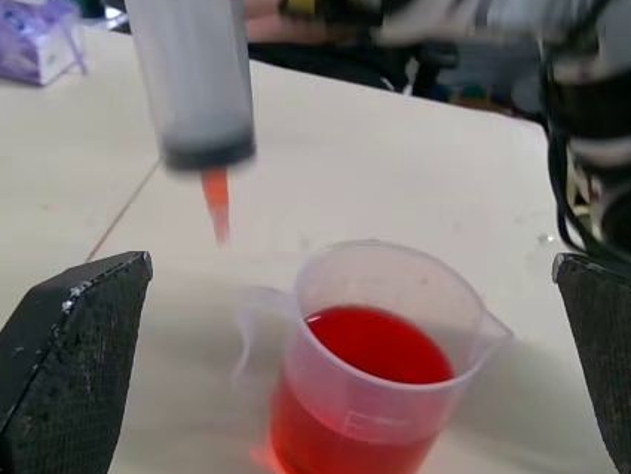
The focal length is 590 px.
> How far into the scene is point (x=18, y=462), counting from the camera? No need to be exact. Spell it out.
fifty-eight millimetres
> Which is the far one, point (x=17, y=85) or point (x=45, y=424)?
point (x=17, y=85)
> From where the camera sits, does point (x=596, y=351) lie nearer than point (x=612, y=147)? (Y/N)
Y
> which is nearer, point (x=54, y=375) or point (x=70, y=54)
point (x=54, y=375)
